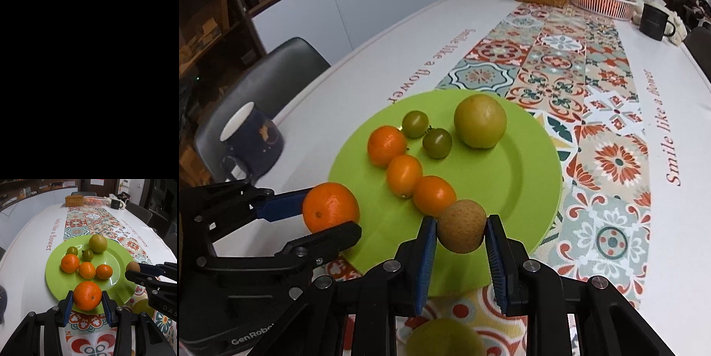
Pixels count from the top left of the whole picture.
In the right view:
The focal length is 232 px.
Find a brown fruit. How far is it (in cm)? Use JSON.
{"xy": [462, 226], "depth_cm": 10.7}
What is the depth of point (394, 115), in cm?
25.5
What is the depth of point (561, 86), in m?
0.288
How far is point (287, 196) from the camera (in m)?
0.127
